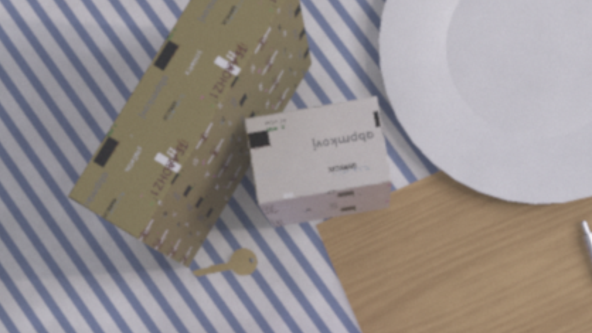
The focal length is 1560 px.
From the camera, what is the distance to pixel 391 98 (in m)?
1.236

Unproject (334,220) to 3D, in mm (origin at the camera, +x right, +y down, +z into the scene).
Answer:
(31, 43, 1241)

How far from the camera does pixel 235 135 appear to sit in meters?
1.105

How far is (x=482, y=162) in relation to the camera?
1229 mm

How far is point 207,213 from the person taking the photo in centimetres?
118.1

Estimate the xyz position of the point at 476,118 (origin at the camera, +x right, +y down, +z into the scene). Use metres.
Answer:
(0.144, -0.038, 1.242)

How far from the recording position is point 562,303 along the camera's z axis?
122.4 centimetres

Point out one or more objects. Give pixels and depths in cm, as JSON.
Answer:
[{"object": "box", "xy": [319, 162], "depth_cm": 107.3}, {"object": "key", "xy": [234, 264], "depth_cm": 123.9}]

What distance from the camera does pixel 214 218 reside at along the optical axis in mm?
1231

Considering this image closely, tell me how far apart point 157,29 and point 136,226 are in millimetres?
330

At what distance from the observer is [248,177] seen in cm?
125.1

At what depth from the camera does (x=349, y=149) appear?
1073 millimetres
